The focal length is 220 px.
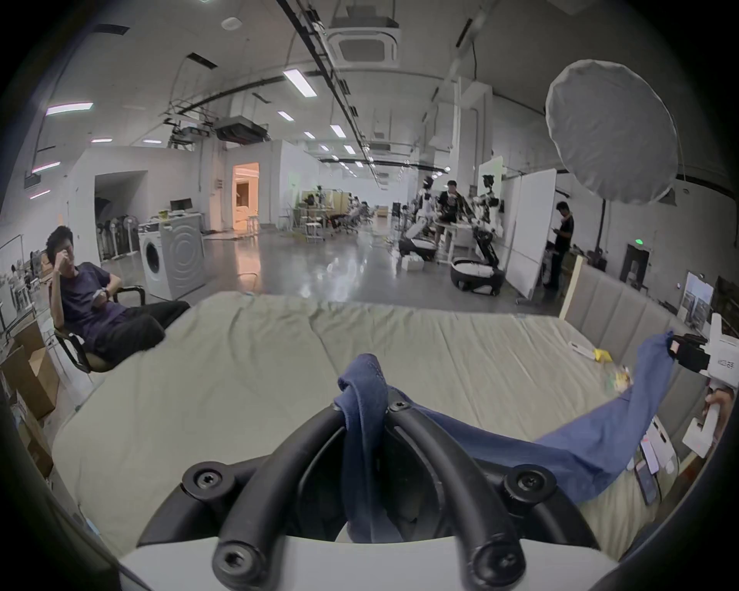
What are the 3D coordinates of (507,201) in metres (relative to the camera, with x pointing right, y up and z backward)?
(2.422, 1.670, -3.125)

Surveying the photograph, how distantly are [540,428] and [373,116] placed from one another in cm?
827.7

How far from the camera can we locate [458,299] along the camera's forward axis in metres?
2.47

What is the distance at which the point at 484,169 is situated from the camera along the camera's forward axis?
3493mm

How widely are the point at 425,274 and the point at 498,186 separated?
2.15m

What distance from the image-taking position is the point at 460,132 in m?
4.50

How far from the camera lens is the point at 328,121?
5582mm

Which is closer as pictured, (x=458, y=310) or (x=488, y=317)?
(x=488, y=317)

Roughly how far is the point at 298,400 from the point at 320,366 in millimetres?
136

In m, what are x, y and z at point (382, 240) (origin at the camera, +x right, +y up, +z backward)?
(0.323, 1.429, -5.481)

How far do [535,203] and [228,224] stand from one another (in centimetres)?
806.5

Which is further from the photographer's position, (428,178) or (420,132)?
(420,132)

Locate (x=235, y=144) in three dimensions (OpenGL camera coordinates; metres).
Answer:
(-4.467, 5.061, -5.230)

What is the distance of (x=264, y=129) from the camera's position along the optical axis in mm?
5116

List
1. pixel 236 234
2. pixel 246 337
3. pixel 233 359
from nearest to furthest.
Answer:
pixel 233 359, pixel 246 337, pixel 236 234

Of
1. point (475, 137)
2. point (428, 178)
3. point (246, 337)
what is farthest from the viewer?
point (475, 137)

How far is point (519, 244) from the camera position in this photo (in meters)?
2.78

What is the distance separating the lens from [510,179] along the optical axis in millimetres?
2984

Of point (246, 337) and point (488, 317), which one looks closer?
point (246, 337)

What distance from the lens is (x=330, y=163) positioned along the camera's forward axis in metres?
6.36

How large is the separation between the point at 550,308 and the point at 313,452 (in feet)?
11.60

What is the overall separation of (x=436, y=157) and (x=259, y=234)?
20.134ft

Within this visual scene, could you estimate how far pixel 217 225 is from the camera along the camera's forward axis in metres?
5.84
